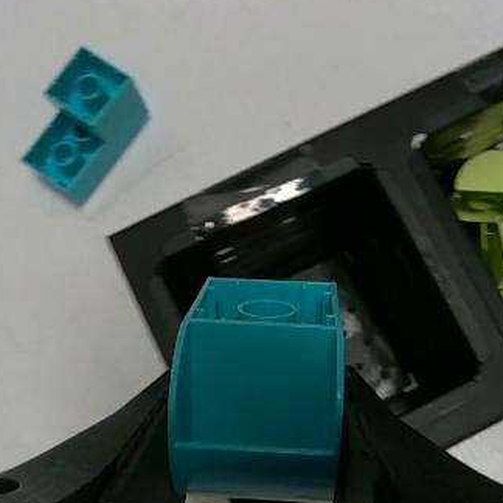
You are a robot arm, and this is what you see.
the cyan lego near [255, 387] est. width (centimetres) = 3.3
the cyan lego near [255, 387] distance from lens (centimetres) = 12.0
